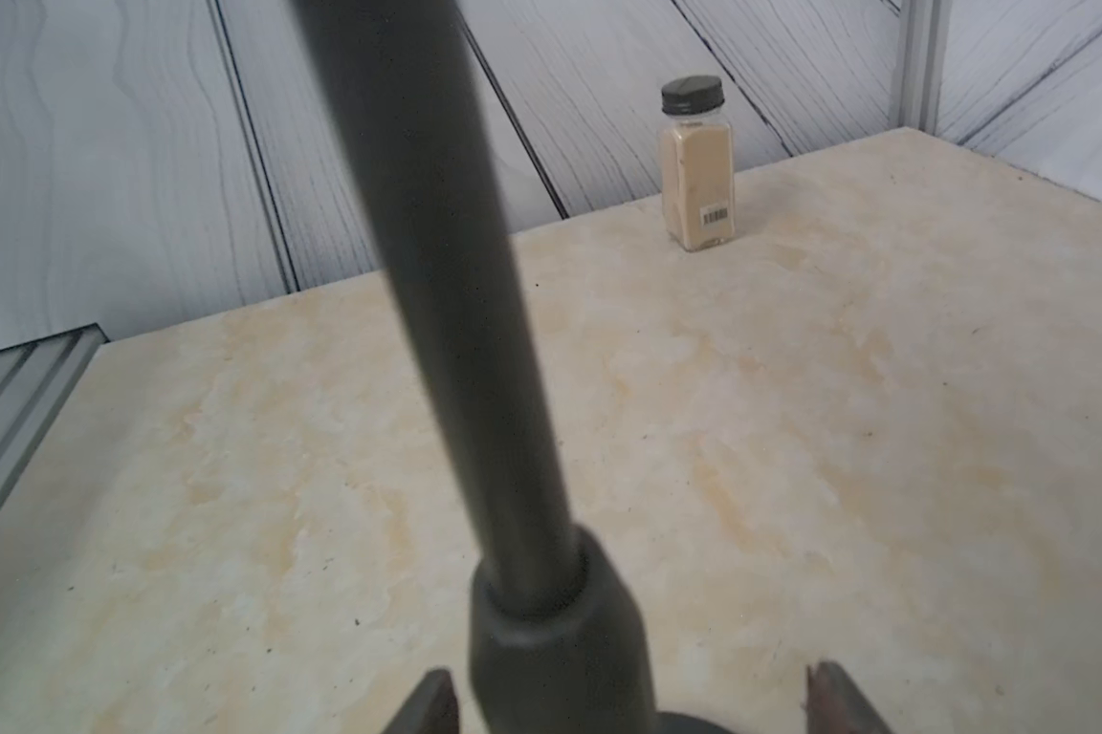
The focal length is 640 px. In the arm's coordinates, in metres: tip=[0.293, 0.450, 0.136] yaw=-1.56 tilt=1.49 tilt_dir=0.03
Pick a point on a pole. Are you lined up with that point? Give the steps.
Pole: at (424, 197)
Going straight down, the gripper lands at: (639, 679)
Gap right in the picture ≈ -0.009 m
Gap up in the picture ≈ -0.010 m (measured in the arm's xy plane; from this camera angle, the point appears above the landing spot)
Picture right, in the arm's axes = (cos(yaw), sin(yaw)) = (cos(-1.56), sin(-1.56)) = (0.011, -1.000)
Picture up, in the arm's axes = (-sin(yaw), cos(yaw)) = (1.000, 0.011)
Move = gap right × picture right + gap up × picture up = -0.009 × (0.011, -1.000) + (-0.010) × (1.000, 0.011) = (-0.010, 0.009) m
Target = tip + move = (0.293, 0.450) + (-0.010, 0.009) = (0.283, 0.459) m
Distance to move = √((-0.010)² + 0.009²) = 0.013 m
Lined up (within 0.02 m)? 0.013 < 0.02, so yes
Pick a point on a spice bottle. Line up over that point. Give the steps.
Spice bottle: at (694, 168)
Going straight down, the gripper lands at: (639, 679)
Gap right in the picture ≈ 0.028 m
Gap up in the picture ≈ 0.370 m
Picture right, in the arm's axes = (cos(yaw), sin(yaw)) = (cos(-1.56), sin(-1.56)) = (0.011, -1.000)
Picture up, in the arm's axes = (-sin(yaw), cos(yaw)) = (1.000, 0.011)
Move = gap right × picture right + gap up × picture up = 0.028 × (0.011, -1.000) + 0.370 × (1.000, 0.011) = (0.370, -0.024) m
Target = tip + move = (0.293, 0.450) + (0.370, -0.024) = (0.663, 0.426) m
Distance to move = √(0.370² + (-0.024)²) = 0.371 m
Lined up before moving (within 0.02 m)? 0.371 ≥ 0.02, so no
